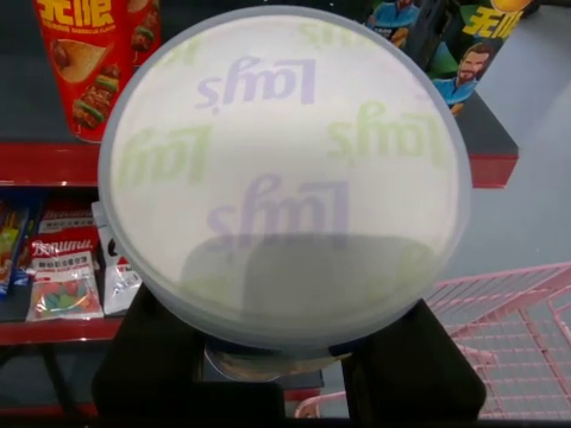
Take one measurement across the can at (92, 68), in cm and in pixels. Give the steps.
True span ≈ 5.9 cm
Endpoints: (55, 72), (130, 64)
Apparent span = √((130 − 55)² + (72 − 64)²) = 75 px
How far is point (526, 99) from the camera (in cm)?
220.9
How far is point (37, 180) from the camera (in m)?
0.368
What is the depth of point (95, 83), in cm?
30.9
